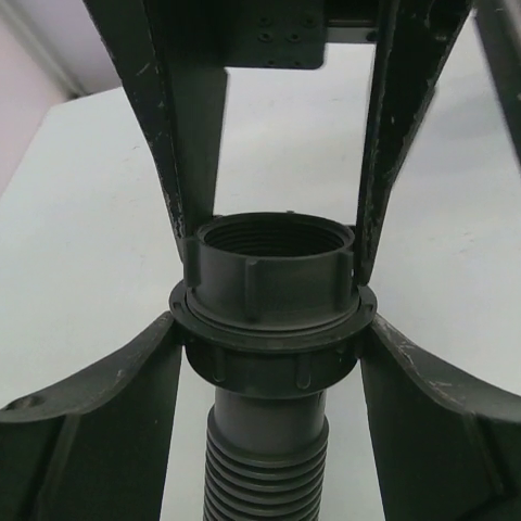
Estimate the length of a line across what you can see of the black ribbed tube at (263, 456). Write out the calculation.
True size: about 4.3 cm
Opposite edges: (207, 455), (325, 458)
Size in the image = sqrt((325 - 207)^2 + (458 - 455)^2) = 118 px
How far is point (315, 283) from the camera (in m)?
0.126
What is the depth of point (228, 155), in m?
0.534
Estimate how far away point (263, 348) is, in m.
0.122
